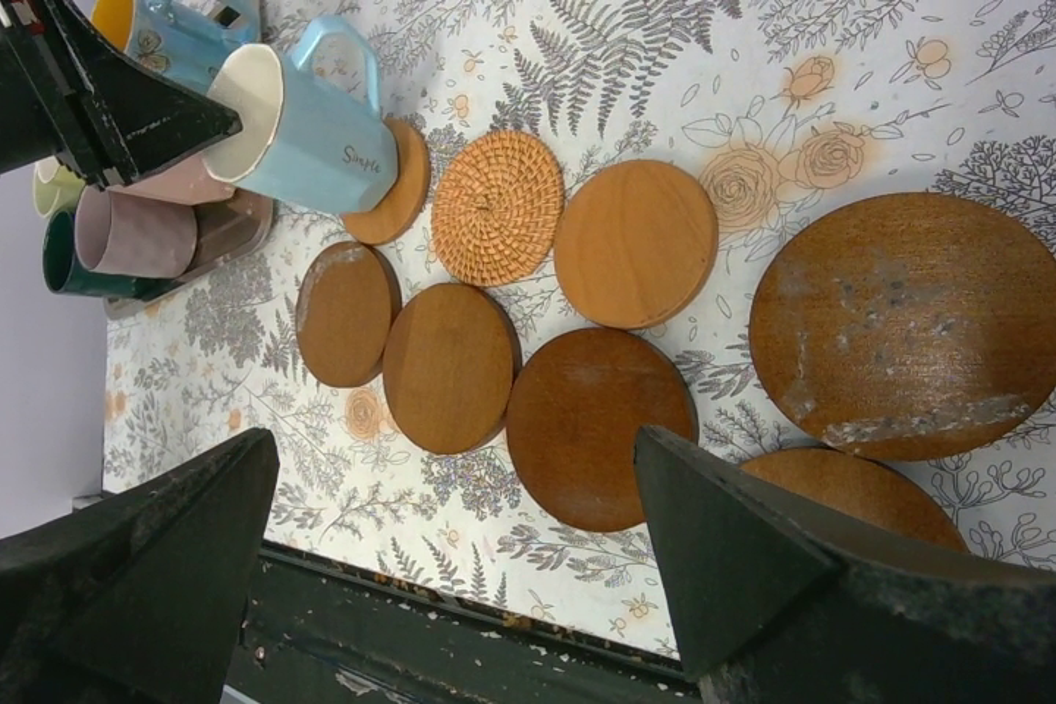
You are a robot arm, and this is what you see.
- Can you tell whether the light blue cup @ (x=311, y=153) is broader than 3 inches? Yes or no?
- Yes.
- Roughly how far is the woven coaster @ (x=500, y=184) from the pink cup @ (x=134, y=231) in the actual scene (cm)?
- approx 37.3 centimetres
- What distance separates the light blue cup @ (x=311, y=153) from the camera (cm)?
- The light blue cup @ (x=311, y=153) sits about 37.0 centimetres away.
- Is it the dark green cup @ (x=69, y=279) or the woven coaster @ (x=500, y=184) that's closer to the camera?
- The woven coaster, I think.
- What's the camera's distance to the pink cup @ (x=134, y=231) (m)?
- I'd say 0.578 metres.
